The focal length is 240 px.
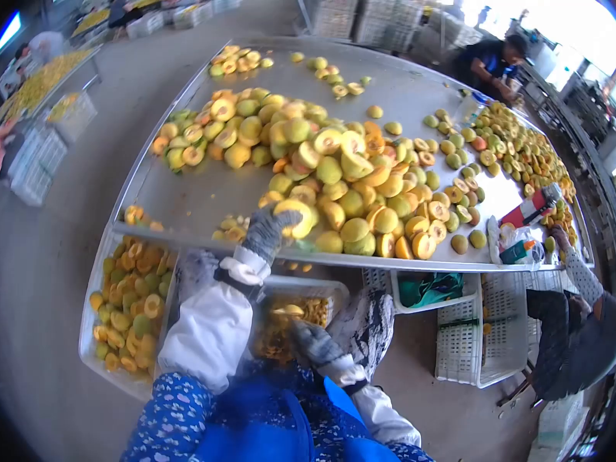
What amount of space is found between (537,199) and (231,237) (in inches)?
35.63

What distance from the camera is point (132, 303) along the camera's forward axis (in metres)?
0.56

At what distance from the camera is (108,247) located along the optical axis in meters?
0.66

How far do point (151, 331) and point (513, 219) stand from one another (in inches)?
48.16

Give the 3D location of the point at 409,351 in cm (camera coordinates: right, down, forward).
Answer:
(41.0, 50.0, 81.7)

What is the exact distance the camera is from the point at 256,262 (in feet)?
1.17

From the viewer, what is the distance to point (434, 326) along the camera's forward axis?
0.86 meters

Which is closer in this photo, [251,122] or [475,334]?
[251,122]

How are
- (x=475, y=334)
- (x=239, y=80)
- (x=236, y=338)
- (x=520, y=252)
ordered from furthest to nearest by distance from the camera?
(x=239, y=80), (x=475, y=334), (x=520, y=252), (x=236, y=338)

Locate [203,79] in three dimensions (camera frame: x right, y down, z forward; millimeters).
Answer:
(-438, -621, 760)

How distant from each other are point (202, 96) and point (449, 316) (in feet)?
4.44

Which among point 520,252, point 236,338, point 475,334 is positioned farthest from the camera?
point 475,334

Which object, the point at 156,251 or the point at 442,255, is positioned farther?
the point at 156,251

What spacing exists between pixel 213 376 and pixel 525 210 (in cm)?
91.4

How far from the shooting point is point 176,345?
0.836 ft

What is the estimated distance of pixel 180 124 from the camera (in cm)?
60.5

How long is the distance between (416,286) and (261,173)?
20.83 inches

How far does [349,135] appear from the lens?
513 mm

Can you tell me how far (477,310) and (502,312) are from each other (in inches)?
12.89

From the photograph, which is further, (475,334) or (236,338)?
(475,334)

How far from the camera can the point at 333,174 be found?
506mm

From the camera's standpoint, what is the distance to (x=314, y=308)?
78.4 cm

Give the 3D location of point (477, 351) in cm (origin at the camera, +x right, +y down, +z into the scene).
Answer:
(56.3, 41.6, 56.9)
